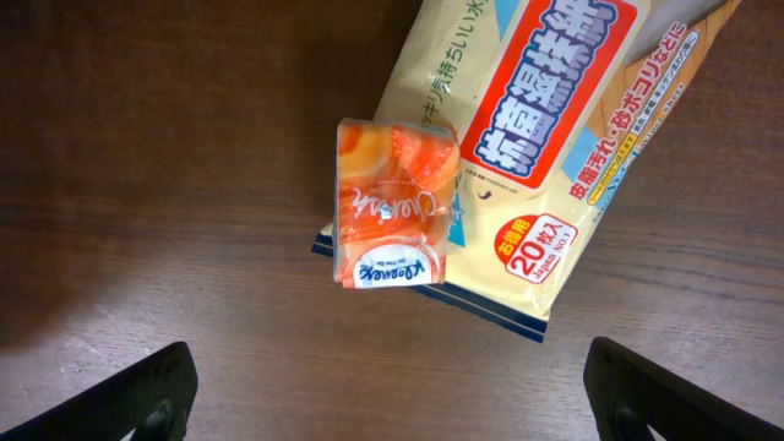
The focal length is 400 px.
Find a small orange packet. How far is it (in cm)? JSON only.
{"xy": [398, 158], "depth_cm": 16.8}
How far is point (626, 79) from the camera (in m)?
0.170
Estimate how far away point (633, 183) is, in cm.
21.4
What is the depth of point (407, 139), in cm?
16.6
